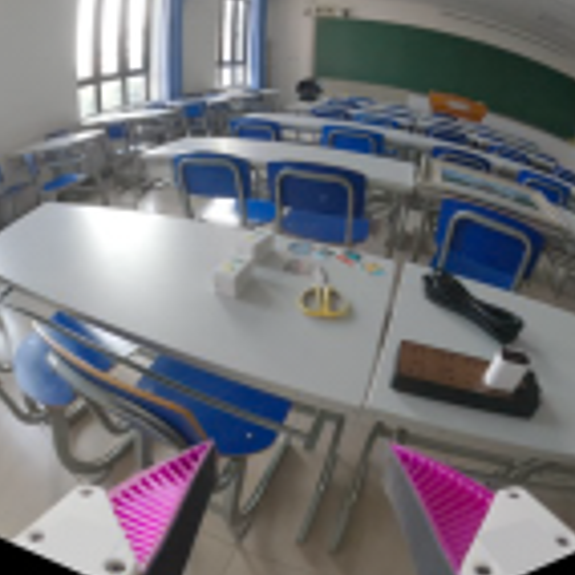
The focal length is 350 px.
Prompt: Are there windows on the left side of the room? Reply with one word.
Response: Yes

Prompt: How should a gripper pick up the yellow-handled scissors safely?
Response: Grip them by the yellow handles and keep the blades closed and pointed away from people.

Prompt: In terms of distance to the camera, which is greater: the point at (325, 236) or the long white table seen at (196, 269)? Answer in a sentence.
Response: Of the point at (325, 236) and the long white table seen at (196, 269), the one with the larger depth is the point at (325, 236).

Prompt: Camera distance of the green chalkboard seen at (451, 66)? Answer in a sentence.
Response: The photo places the green chalkboard seen at (451, 66) at a depth of 507 centimeters.

Prompt: Give an estimate of the distance between the green chalkboard seen at (451, 66) and the point at (91, 269). Answer in a sentence.
Response: The distance from the green chalkboard seen at (451, 66) to the point at (91, 269) is 690 centimeters.

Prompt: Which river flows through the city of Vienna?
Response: The Danube

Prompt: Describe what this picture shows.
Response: A two-fingered gripper with pink ribbed pads faces white tables holding a few small items in a classroom with blue chairs and a green chalkboard.

